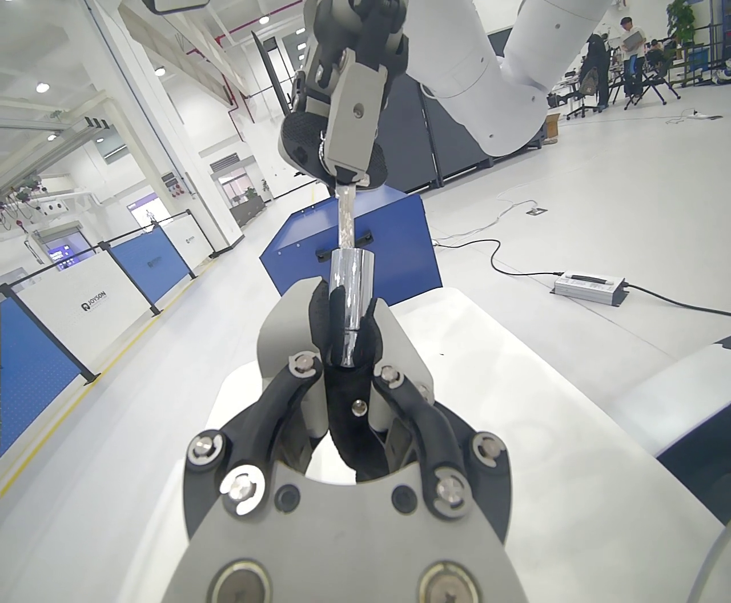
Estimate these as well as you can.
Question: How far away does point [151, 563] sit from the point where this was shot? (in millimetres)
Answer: The depth is 297 mm.

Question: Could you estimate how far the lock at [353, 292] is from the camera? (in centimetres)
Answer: It's roughly 11.7 cm from the lens.

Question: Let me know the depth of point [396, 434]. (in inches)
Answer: The camera is 3.2 in from point [396, 434].

